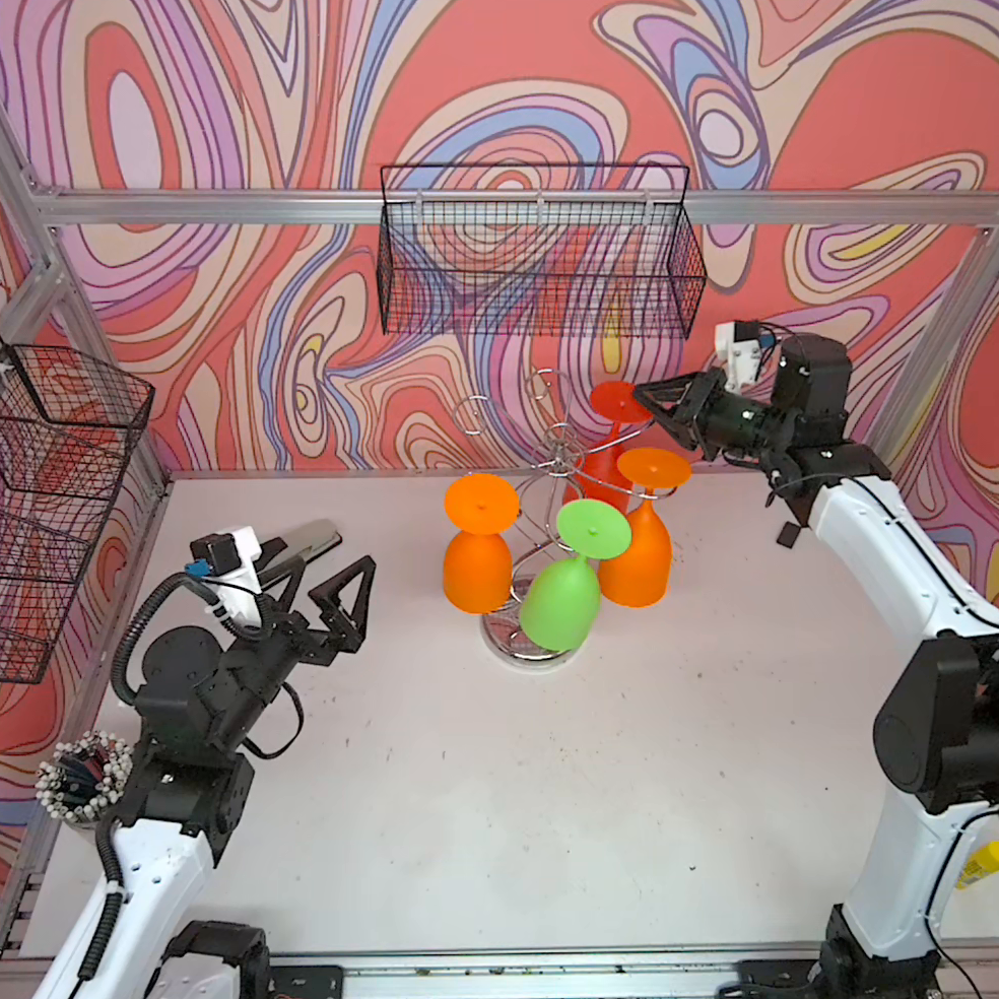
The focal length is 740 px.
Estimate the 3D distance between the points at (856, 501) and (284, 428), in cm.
87.6
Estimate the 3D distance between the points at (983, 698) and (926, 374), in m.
0.73
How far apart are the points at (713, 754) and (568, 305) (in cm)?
64.0
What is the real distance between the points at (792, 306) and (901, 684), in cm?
70.0
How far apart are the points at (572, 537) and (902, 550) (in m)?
0.28
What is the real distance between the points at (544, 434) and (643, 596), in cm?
45.5
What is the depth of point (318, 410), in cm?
119.1
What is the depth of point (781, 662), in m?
1.02
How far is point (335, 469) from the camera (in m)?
1.27
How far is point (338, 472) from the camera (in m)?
1.28
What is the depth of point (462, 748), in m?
0.93
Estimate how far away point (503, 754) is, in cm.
92.0
